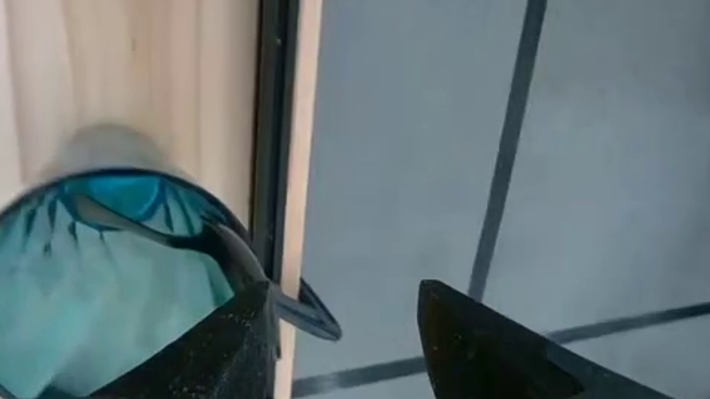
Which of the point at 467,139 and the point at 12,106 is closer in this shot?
the point at 12,106

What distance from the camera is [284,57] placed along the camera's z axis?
0.294 meters

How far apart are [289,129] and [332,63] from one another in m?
0.824

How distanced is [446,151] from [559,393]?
126.9 cm

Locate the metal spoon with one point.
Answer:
(229, 248)

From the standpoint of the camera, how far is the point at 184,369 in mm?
64

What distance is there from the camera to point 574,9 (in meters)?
1.378

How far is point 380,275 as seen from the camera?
1322 millimetres

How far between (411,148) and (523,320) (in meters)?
0.792

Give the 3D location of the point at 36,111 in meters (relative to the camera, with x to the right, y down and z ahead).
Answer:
(-0.174, -0.049, 0.249)

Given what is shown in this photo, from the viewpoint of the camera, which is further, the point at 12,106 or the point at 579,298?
the point at 579,298

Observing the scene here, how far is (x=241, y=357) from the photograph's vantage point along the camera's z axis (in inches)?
2.92

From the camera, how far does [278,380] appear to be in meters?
0.366

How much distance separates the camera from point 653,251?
1889 millimetres

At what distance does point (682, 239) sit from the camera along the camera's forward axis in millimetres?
1952

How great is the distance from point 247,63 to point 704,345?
8.774ft

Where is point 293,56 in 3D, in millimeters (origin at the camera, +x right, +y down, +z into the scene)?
(-38, -87, 294)

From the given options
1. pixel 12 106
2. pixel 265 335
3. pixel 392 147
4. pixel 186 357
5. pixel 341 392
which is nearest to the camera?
pixel 186 357
